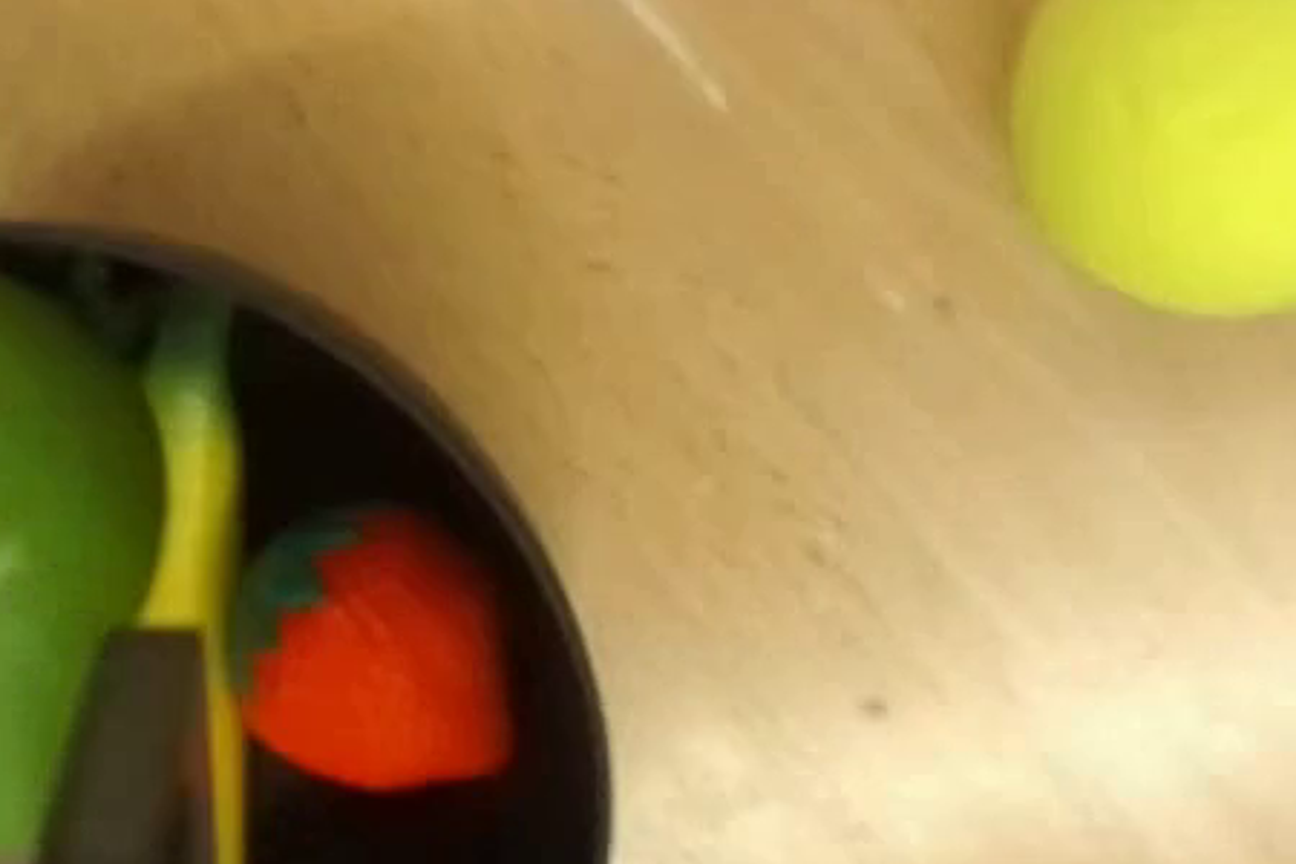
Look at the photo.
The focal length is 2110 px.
Relative to the camera, the yellow-green ball sits at a depth of 27.0 centimetres.
The real-world width of the red strawberry is close to 3.9 centimetres.
The red strawberry has a depth from the camera of 32.2 centimetres.
